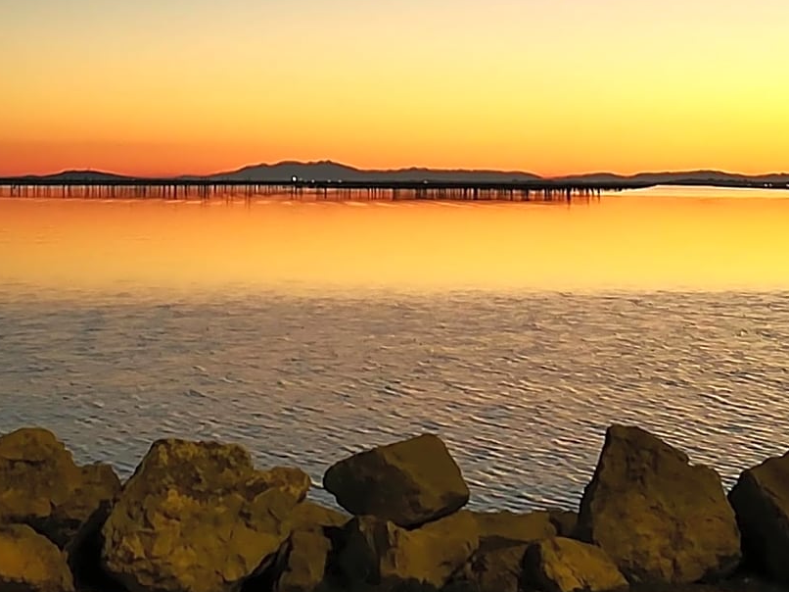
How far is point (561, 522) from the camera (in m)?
10.969
